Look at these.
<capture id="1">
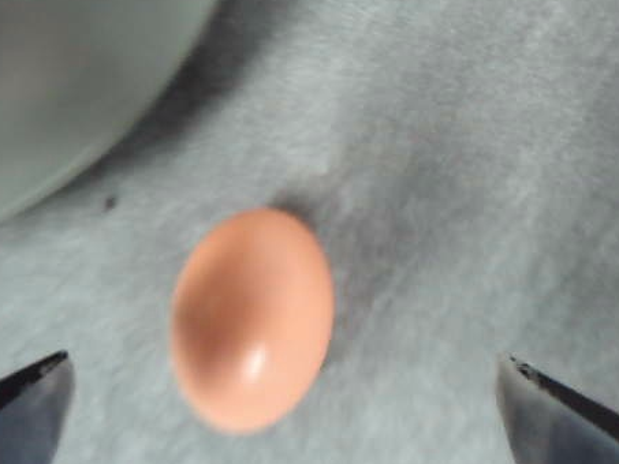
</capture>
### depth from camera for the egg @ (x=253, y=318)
15.4 centimetres

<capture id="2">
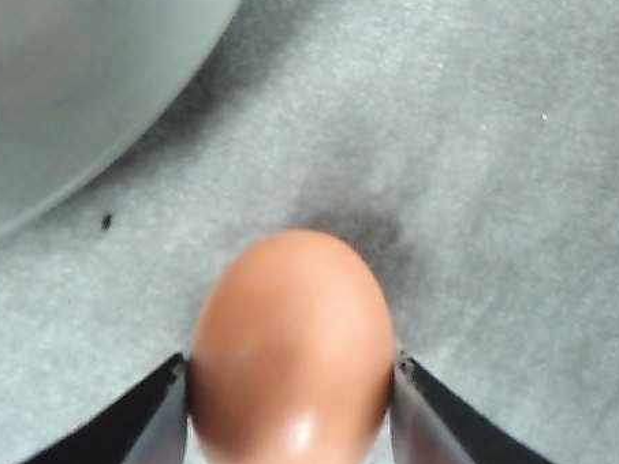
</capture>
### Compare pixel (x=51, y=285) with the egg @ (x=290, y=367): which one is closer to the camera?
the egg @ (x=290, y=367)

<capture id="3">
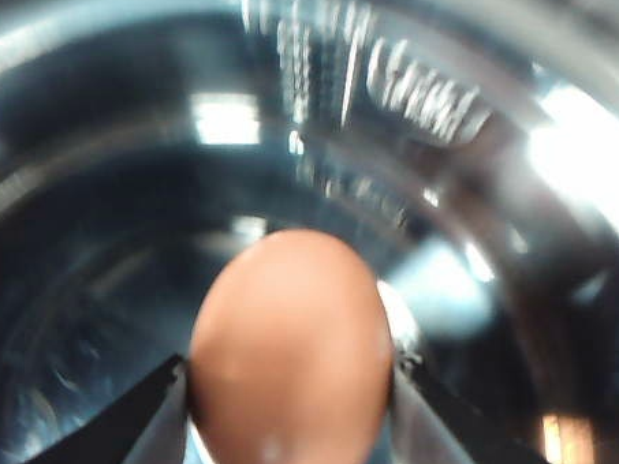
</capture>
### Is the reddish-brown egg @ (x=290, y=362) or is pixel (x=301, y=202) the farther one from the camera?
pixel (x=301, y=202)

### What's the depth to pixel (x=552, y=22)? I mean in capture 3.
14.9 centimetres

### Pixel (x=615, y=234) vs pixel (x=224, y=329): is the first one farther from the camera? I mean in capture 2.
yes

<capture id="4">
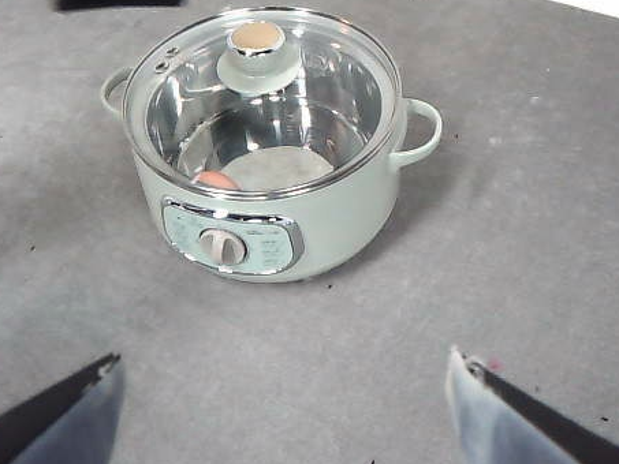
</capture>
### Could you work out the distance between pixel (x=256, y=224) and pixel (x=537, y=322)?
26.0 centimetres

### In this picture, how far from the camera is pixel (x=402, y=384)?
50.9 centimetres

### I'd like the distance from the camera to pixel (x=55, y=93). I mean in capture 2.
13.6 centimetres

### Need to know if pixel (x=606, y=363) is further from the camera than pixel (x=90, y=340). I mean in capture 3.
no

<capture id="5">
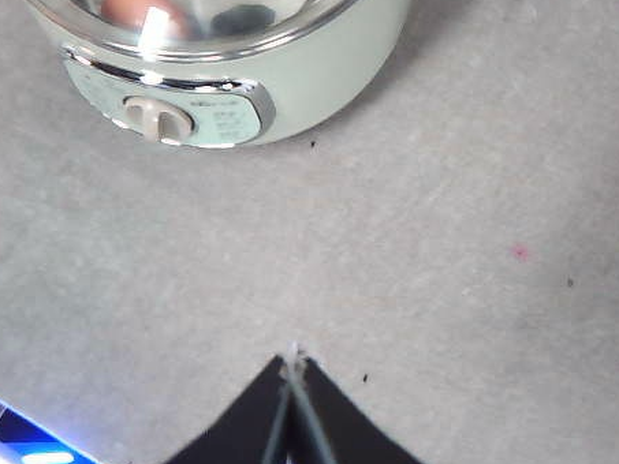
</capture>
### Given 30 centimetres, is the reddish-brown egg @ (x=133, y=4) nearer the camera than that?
no

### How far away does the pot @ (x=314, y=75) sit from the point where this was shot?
34.4 centimetres

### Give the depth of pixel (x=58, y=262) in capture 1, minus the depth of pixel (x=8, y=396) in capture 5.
-20.2 centimetres

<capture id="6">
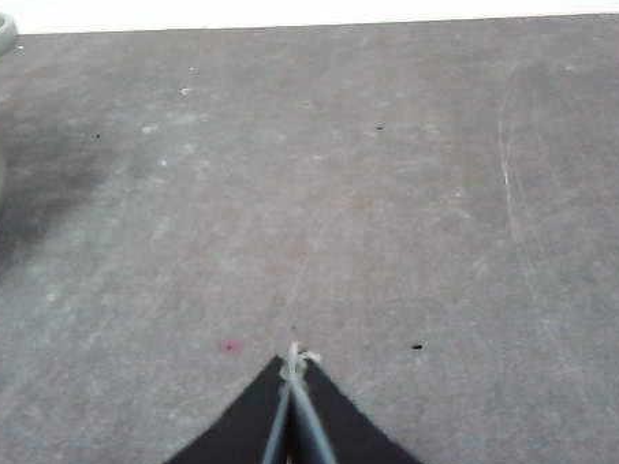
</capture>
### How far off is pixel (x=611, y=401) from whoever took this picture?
25.8 centimetres

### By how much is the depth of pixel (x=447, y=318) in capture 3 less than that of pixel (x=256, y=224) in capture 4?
30.3 centimetres

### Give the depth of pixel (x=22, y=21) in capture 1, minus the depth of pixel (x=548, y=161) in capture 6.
-31.2 centimetres

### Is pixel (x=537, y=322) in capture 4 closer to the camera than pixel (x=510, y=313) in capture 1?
no

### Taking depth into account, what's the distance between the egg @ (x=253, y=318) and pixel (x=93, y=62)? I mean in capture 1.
7.1 centimetres

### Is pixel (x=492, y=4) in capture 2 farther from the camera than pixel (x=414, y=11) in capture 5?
no

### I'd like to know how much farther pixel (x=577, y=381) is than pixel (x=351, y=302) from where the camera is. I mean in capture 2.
2.9 centimetres

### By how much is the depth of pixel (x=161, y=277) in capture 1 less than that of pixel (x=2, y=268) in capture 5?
22.6 centimetres

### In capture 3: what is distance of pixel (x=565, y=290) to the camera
15.0 centimetres

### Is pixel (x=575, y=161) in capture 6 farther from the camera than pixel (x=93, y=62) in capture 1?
yes

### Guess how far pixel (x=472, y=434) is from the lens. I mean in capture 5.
38.9 centimetres

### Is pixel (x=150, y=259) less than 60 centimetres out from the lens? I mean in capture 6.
yes

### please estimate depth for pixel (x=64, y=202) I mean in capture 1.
20.1 centimetres

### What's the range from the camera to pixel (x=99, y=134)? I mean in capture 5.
43.9 centimetres

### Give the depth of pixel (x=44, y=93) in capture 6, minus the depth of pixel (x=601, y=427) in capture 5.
17.6 centimetres

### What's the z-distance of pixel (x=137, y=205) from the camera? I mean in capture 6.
39.8 centimetres

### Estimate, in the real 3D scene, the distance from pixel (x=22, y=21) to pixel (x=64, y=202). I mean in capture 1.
9.4 centimetres

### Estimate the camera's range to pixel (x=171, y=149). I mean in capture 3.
18.0 centimetres

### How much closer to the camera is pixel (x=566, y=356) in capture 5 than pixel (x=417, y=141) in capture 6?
6.4 centimetres

